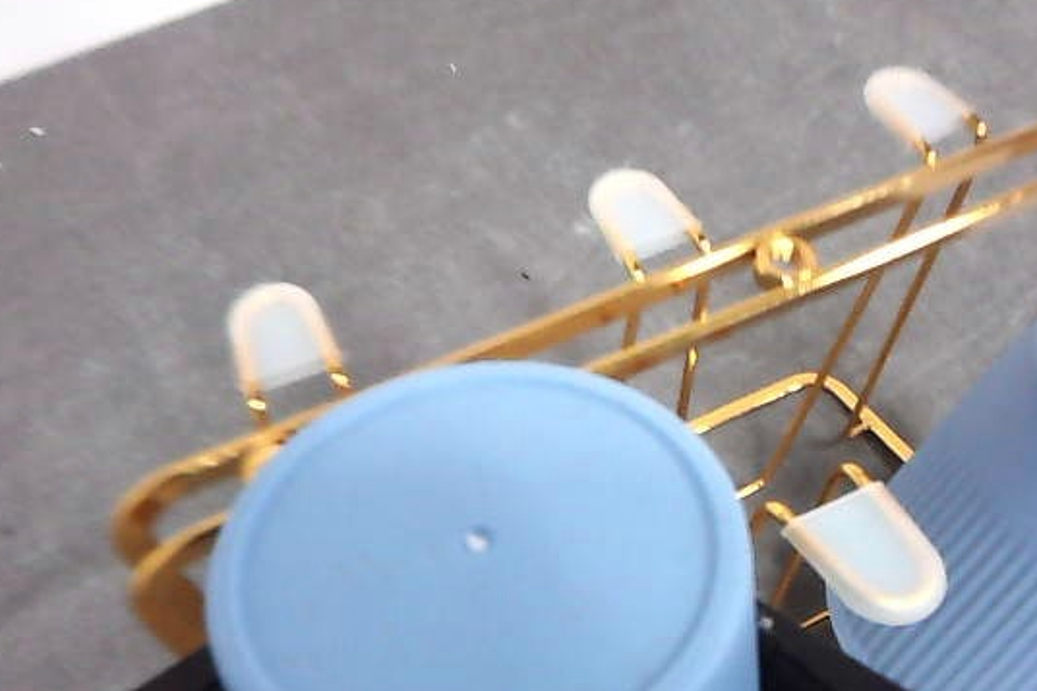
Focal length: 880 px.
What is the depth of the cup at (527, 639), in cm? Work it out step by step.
Real span ≈ 5.4 cm
Edges: (212, 645), (757, 636)
Apparent span = sqrt((757 - 212)^2 + (645 - 636)^2) = 545 px
Distance = focal length * real span / apparent span = 880 * 5.4 / 545 = 8.7 cm
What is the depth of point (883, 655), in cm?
24.1
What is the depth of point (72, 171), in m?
0.436
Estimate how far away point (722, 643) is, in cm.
8.1
